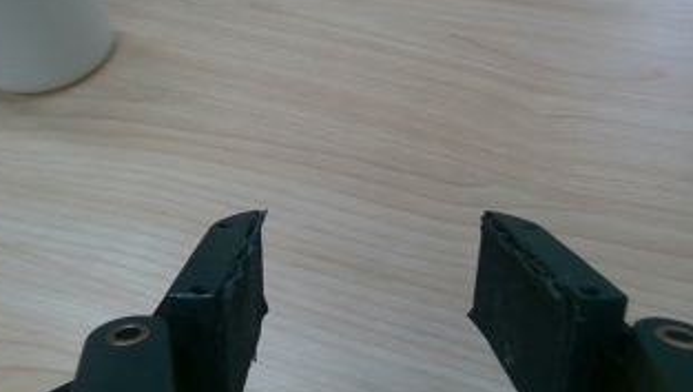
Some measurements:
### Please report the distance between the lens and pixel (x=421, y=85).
22.6 cm.

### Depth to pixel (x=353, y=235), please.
17.5 cm.

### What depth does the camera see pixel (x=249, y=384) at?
14.2 cm.

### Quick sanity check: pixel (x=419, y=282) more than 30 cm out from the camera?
Nope.

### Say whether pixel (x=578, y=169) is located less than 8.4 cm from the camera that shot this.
Nope.

